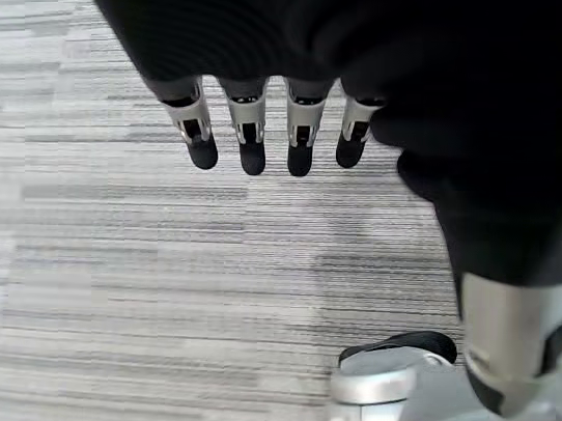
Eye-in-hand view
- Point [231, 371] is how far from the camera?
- 546 mm.
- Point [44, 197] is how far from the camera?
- 708 mm.
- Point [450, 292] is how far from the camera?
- 534 mm.
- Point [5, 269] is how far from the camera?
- 671 mm.
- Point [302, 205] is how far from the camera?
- 623 mm.
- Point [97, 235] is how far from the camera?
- 665 mm.
